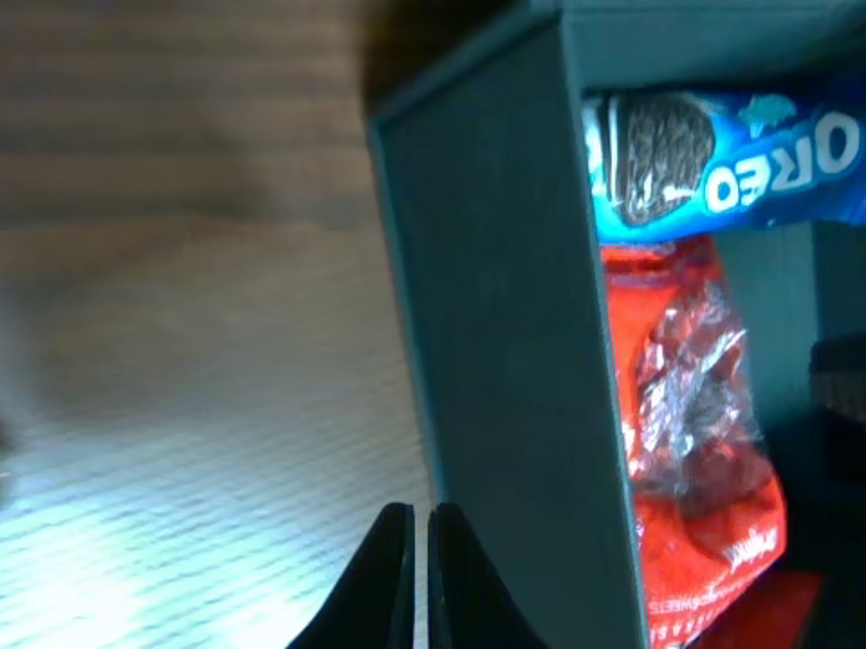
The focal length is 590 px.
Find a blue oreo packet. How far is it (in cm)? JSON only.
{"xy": [711, 161], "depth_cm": 16.7}
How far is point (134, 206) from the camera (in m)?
0.14
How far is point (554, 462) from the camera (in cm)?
13.6
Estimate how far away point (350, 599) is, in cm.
6.3
